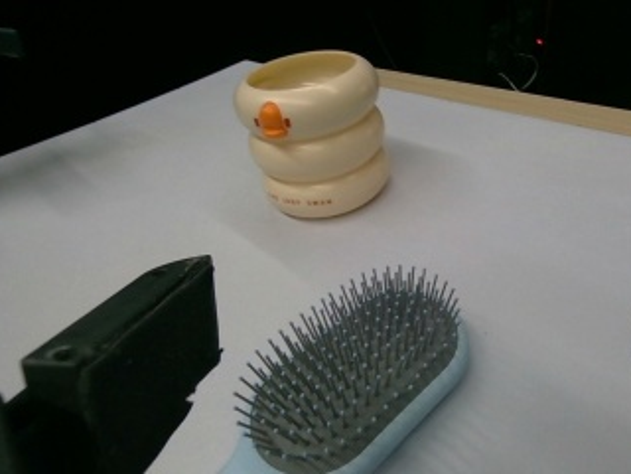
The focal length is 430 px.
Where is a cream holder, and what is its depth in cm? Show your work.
Position in the image: (308, 93)
Endpoints: (235, 109), (376, 81)
Apparent size = √((376 - 235)² + (109 - 81)²) = 144 px
Actual size ≈ 9.7 cm
Distance from the camera = focal length · actual size / apparent size = 430 · 9.7 / 144 = 29.0 cm
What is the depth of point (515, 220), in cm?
29.4
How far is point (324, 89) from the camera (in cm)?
27.1
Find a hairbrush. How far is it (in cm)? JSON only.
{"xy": [363, 368], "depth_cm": 19.0}
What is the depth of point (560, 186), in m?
0.317
